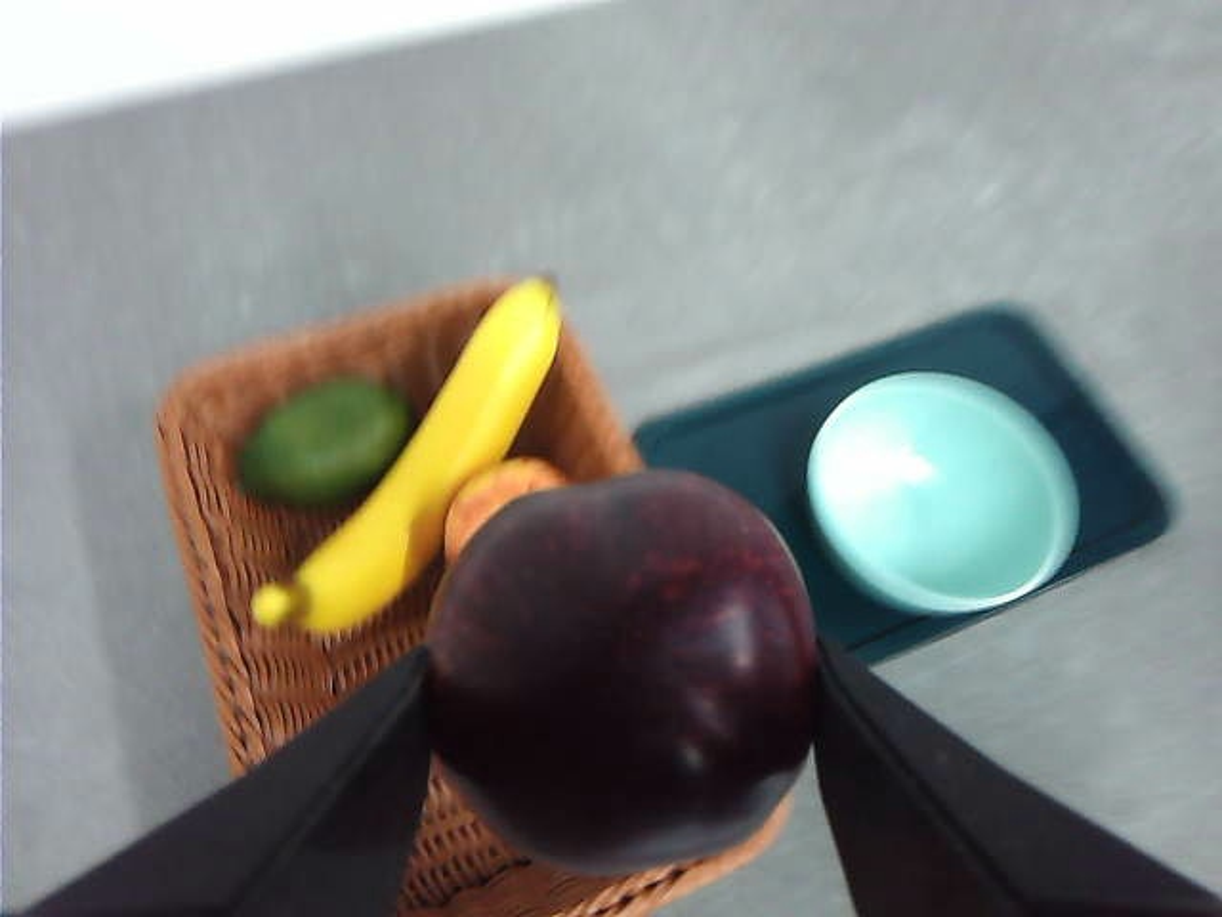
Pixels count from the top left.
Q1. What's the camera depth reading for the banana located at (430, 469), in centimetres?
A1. From the lens, the banana located at (430, 469) is about 39.2 cm away.

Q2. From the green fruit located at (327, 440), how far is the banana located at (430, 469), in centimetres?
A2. distance from the green fruit located at (327, 440) to the banana located at (430, 469) is roughly 4.8 cm

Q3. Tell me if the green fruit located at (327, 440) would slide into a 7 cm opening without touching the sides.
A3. yes

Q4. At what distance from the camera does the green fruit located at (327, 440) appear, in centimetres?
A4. The green fruit located at (327, 440) lies at roughly 39.3 cm from the camera.

